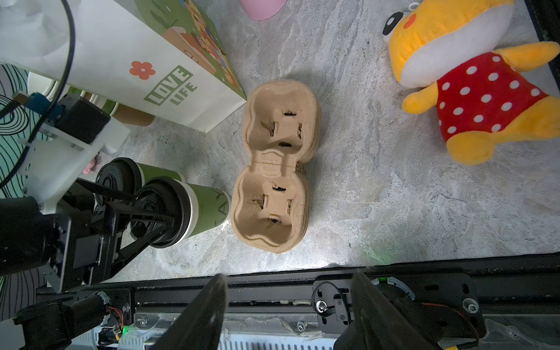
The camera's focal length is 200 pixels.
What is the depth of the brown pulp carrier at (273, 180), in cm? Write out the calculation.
Real size ~ 21.3 cm
Opposite edges: (264, 250), (288, 80)
Size in the image = sqrt((288 - 264)**2 + (250 - 80)**2) = 172 px
Depth = focal length * real size / size in the image = 200 * 21.3 / 172 = 24.8 cm
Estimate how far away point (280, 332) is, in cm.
31.5
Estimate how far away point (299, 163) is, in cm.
26.2
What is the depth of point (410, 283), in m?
0.261
